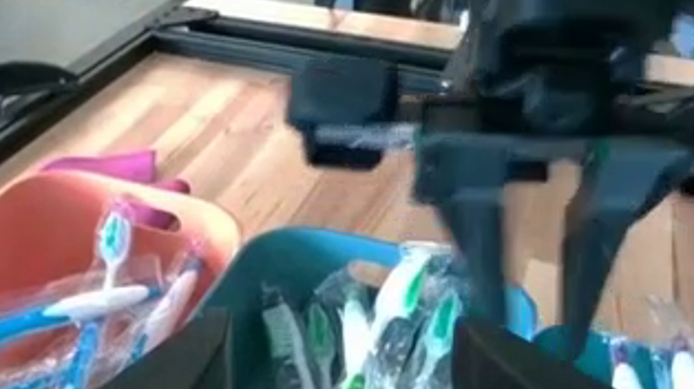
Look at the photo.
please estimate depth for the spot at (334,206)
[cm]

Roughly 54.2 centimetres

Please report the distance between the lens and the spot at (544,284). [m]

Roughly 0.478 metres

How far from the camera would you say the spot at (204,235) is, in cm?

Roughly 40.1 centimetres

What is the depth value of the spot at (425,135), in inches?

Roughly 10.6 inches

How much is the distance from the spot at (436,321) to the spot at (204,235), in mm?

Roughly 141 millimetres

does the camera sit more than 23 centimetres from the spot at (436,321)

Yes

